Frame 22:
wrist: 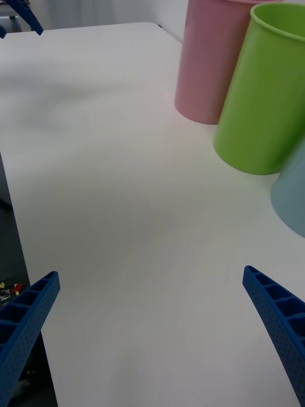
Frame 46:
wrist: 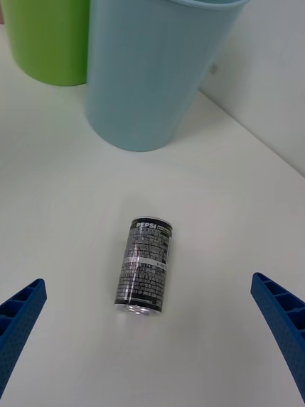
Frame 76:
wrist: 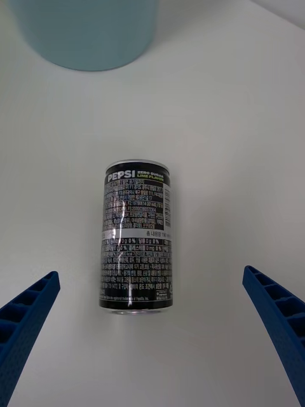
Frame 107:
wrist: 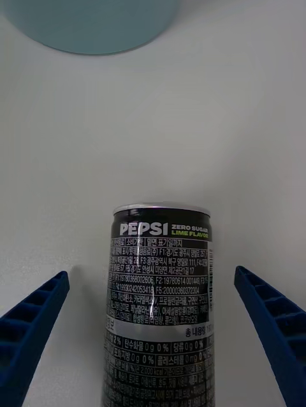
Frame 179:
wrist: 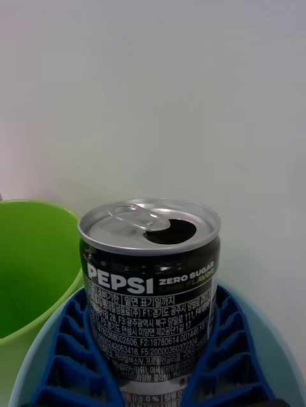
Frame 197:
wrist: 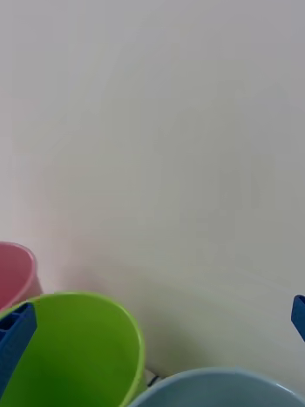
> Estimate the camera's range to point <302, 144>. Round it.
In camera coordinates, point <302, 144> has a depth of 0.27 m.
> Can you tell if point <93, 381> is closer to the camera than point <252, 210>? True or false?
False
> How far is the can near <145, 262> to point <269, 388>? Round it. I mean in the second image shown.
In the real scene, the can near <145, 262> and point <269, 388> are separated by 0.21 m, point to point.
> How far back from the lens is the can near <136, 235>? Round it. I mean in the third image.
Relative to the camera, the can near <136, 235> sits at a depth of 0.17 m.
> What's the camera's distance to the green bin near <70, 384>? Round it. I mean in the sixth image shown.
The depth of the green bin near <70, 384> is 0.39 m.
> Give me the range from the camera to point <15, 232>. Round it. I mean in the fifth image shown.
The camera is separated from point <15, 232> by 0.30 m.
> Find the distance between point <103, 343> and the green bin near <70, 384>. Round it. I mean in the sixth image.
Taking depth into account, point <103, 343> and the green bin near <70, 384> are 0.08 m apart.
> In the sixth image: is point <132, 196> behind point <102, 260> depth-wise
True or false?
False
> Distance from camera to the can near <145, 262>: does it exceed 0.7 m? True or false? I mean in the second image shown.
False
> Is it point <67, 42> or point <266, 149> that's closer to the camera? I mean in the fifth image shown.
Between point <67, 42> and point <266, 149>, the lens is nearest to point <266, 149>.
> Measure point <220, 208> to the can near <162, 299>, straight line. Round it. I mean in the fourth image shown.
A string stretched from point <220, 208> to the can near <162, 299> would measure 0.09 m.
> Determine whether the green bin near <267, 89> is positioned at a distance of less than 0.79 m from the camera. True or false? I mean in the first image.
True
